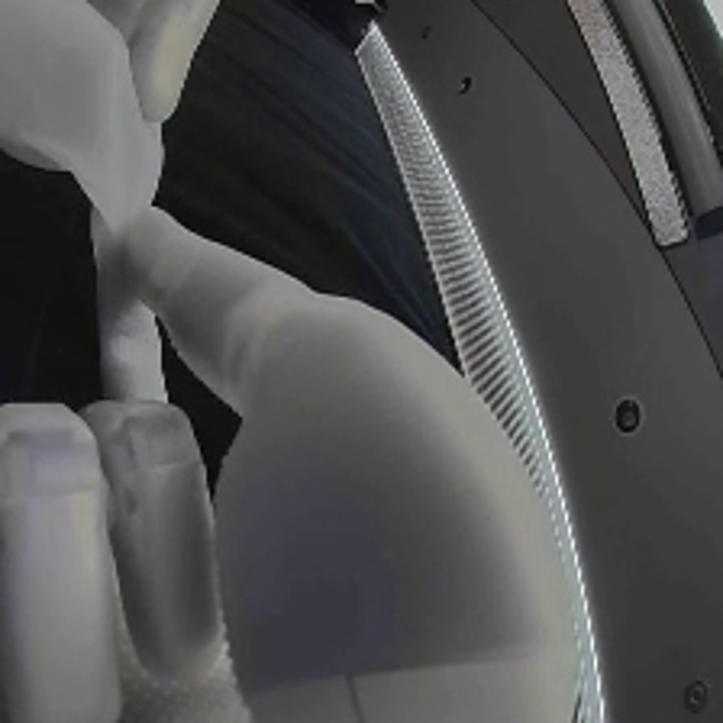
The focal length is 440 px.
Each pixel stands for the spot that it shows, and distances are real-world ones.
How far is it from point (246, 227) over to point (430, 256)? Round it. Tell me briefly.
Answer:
approx 1.0 meters
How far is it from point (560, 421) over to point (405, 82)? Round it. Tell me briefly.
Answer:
approx 1.7 meters
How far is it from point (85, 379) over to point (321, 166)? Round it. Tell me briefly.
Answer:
approx 1.0 meters
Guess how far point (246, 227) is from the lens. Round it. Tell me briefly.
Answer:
The camera is 1.0 meters from point (246, 227).
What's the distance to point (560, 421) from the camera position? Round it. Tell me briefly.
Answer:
Around 1.4 meters.
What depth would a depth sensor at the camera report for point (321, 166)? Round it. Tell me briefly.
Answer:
It's about 1.4 meters away.
